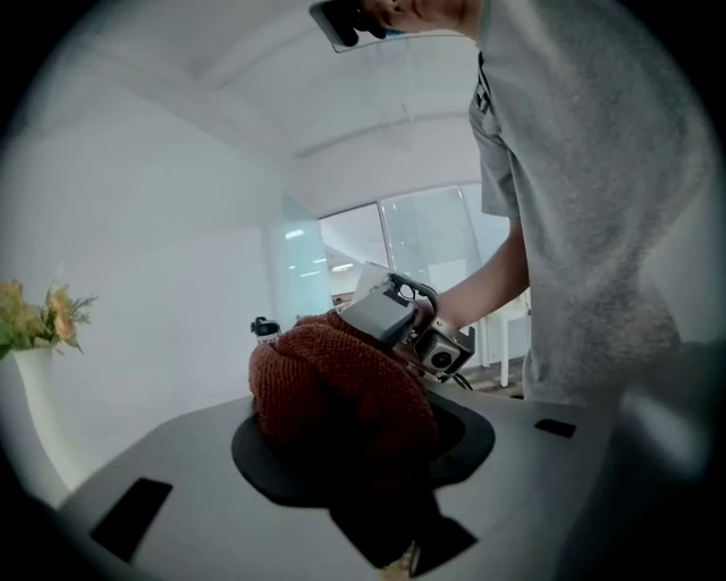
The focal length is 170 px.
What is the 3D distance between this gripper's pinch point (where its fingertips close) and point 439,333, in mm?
72

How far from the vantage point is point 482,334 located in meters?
1.760

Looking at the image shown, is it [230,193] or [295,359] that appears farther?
[230,193]

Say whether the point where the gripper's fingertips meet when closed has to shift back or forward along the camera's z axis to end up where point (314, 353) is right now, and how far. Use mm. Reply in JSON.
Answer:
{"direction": "back", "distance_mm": 50}

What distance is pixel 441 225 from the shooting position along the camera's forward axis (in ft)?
6.278

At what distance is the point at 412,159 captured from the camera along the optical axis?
183.4cm

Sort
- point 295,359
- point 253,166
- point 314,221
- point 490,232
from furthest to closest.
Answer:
1. point 314,221
2. point 490,232
3. point 253,166
4. point 295,359

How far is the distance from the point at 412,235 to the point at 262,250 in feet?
5.451

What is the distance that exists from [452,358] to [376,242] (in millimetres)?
2622

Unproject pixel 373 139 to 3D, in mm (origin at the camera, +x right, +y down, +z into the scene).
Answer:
(172, -2124, 1882)

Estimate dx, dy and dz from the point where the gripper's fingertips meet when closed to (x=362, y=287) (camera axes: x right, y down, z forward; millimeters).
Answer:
(-7, -60, 78)

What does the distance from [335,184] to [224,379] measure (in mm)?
2448

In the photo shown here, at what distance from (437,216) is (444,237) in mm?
282

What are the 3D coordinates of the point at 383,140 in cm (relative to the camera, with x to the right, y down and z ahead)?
(30.8, -208.3, 185.9)

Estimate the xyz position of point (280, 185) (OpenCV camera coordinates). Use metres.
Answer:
(-0.884, -1.191, 1.606)

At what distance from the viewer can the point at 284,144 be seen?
1779 millimetres

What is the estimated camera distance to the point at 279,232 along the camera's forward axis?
153.6 centimetres

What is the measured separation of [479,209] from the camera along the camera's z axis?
68.60 inches

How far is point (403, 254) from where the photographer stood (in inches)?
81.50

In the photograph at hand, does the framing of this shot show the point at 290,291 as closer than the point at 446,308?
No

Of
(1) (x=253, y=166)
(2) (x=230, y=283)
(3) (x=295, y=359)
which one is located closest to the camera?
(3) (x=295, y=359)

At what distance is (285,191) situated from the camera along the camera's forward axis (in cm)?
168.0

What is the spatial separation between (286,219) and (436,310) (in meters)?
1.898

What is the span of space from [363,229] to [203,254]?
210.1 cm

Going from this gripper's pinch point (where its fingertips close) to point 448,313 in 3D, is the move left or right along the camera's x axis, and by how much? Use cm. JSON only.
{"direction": "right", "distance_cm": 11.1}

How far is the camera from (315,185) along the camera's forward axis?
2.150m

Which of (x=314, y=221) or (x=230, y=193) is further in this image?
(x=314, y=221)
